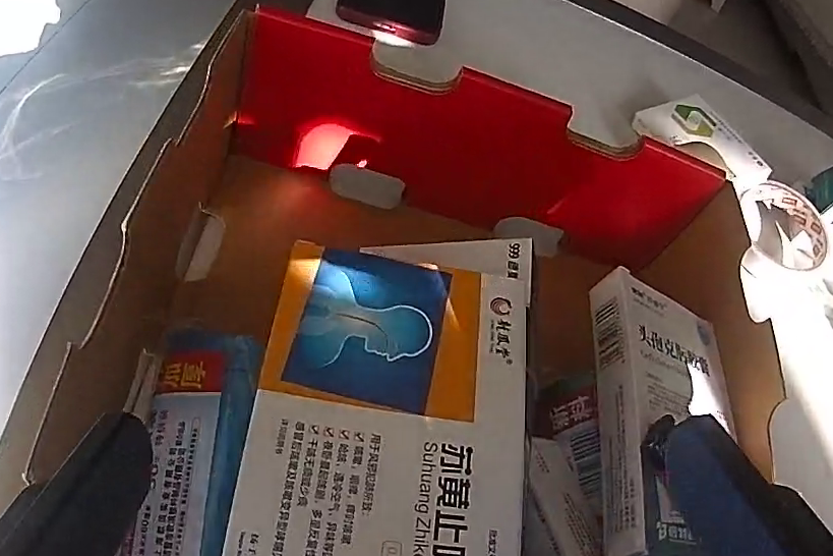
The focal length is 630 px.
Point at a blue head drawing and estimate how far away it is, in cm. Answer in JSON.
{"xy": [384, 327], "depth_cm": 18.3}
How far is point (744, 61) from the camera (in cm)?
180.5
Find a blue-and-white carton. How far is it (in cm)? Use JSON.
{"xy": [190, 480], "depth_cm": 16.0}
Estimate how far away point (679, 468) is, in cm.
9.5
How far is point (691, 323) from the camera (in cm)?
24.0
